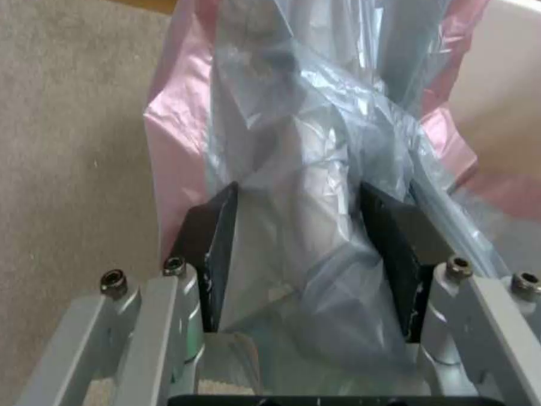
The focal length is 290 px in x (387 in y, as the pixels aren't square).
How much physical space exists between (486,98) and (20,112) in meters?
0.45

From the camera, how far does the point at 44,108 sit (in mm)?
332

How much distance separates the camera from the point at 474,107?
21.3cm

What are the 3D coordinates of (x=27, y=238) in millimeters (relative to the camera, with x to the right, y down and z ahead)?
(-250, 27, 300)

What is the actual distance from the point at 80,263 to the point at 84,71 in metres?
0.18

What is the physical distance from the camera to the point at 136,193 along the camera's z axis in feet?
1.12

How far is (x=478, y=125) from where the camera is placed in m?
0.23

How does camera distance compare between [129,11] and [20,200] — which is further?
[129,11]

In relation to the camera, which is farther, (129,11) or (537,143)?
(129,11)

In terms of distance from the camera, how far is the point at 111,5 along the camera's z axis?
381 millimetres

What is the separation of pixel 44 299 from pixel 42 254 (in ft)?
0.12

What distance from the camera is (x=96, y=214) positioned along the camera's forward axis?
1.062 feet

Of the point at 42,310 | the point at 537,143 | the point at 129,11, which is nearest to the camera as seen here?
the point at 537,143

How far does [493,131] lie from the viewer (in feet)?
0.75

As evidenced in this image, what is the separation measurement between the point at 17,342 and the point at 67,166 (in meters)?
0.14

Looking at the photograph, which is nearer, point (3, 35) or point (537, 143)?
point (537, 143)

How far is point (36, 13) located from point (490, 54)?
468 millimetres

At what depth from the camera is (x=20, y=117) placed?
323mm

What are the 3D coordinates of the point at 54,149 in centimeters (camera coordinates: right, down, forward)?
(-24.1, -4.5, 32.6)

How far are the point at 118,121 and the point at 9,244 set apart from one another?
144 millimetres

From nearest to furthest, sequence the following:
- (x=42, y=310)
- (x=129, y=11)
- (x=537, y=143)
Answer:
(x=537, y=143), (x=42, y=310), (x=129, y=11)

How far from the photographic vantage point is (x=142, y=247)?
0.33 meters

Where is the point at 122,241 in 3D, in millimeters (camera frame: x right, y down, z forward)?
(-164, 32, 325)
